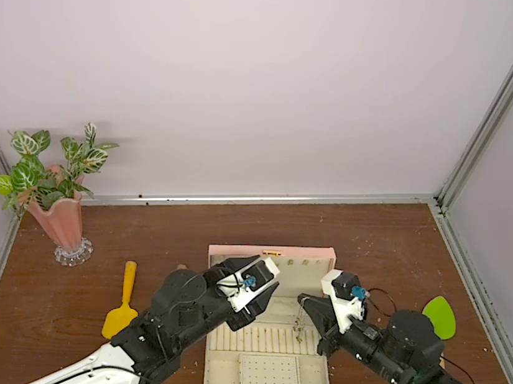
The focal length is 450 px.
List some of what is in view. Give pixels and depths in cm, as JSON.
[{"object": "plant in pink vase", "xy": [43, 183], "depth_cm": 96.6}]
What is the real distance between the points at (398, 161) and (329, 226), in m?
0.24
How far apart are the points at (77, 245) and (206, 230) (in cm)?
33.2
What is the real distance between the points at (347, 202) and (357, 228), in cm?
9.0
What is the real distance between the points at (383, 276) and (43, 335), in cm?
79.8
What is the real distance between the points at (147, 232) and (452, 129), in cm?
80.0
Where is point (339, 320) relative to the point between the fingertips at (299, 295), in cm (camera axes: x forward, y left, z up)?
-9.2, -4.0, -2.7
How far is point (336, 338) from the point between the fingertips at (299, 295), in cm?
10.8
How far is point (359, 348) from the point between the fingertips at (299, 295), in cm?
13.6
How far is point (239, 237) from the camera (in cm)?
117.9
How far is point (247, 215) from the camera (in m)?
1.21
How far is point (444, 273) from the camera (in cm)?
109.0
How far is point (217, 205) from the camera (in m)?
1.24
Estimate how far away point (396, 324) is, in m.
0.60
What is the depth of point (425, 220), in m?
1.20
